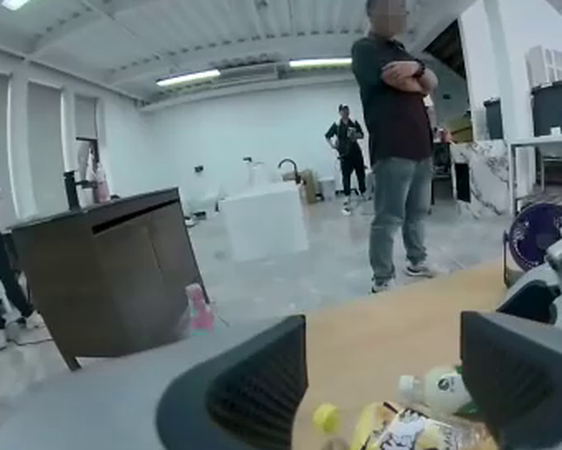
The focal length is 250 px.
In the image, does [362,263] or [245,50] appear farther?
[245,50]

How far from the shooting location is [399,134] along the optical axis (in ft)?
3.070

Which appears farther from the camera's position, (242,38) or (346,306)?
(242,38)

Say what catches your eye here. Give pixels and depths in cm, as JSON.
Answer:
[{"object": "person", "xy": [395, 164], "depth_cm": 98.0}]

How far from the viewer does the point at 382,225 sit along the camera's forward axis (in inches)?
44.02

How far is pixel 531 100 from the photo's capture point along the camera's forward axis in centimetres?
126.4

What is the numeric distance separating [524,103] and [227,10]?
358.0cm

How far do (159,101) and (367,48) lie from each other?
17.218ft

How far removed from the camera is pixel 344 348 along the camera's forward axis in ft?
1.407

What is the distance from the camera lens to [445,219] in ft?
6.194

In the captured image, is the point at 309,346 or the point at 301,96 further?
the point at 301,96

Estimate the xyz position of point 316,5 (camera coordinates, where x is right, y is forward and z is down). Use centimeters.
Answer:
(23.2, 267.8, -292.0)

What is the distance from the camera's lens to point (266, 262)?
2406 millimetres

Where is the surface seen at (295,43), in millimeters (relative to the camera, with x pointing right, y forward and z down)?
(27, 3526, -2879)

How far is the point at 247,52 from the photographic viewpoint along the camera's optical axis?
360.6cm

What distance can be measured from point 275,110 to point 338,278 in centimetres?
437.3

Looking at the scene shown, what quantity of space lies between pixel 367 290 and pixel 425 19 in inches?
137.81

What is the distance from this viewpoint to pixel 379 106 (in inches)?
37.21
